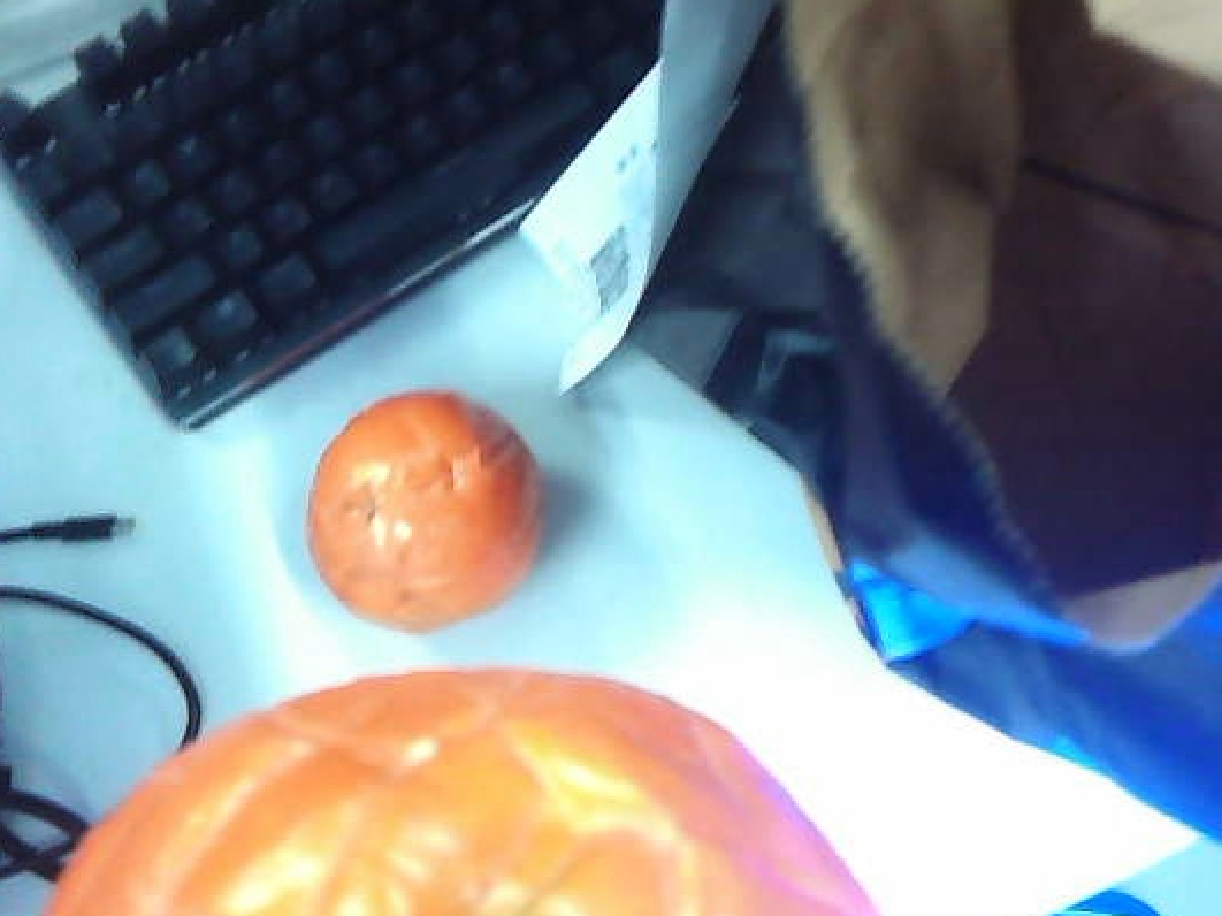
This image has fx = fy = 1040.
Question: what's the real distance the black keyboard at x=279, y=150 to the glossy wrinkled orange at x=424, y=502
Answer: Approximately 6.2 inches.

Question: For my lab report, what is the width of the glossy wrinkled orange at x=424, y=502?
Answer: Approximately 2.8 inches.

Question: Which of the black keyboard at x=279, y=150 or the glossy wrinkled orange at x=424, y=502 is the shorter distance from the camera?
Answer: The glossy wrinkled orange.

